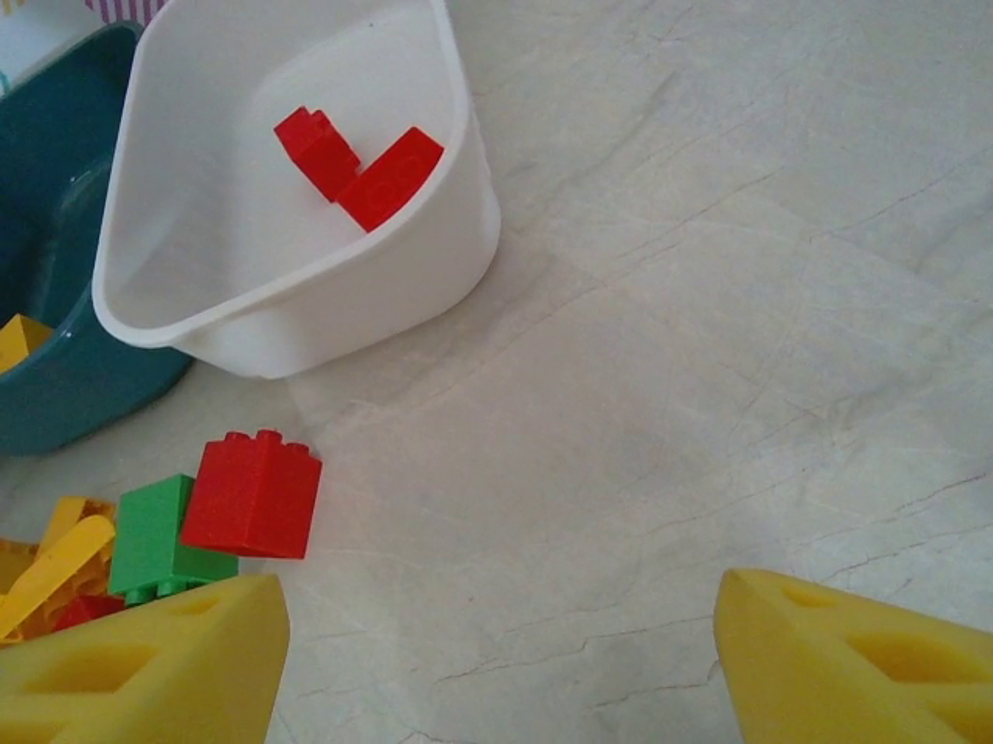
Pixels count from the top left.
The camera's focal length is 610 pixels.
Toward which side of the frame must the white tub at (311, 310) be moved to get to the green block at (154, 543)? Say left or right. Left.
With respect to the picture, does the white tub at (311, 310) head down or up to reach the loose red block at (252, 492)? Down.
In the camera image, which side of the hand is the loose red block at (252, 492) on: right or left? Left.
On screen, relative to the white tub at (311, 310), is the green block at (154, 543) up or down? Down.
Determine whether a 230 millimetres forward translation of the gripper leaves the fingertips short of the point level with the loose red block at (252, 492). No.
